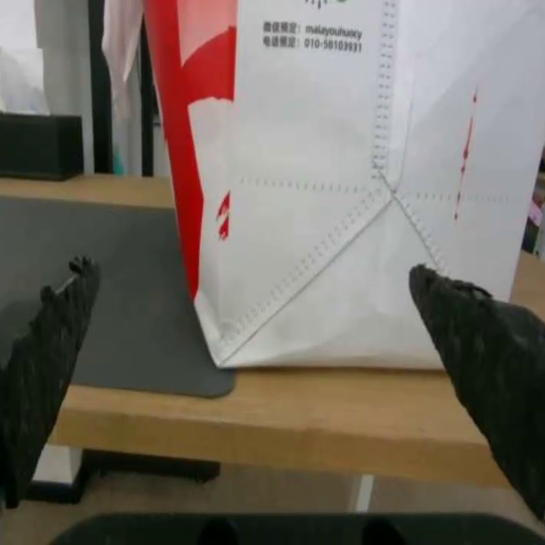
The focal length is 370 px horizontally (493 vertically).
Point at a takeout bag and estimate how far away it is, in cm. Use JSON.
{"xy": [351, 188], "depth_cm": 22.9}
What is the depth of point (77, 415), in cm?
22.4
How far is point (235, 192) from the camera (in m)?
0.235
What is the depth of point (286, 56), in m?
0.219
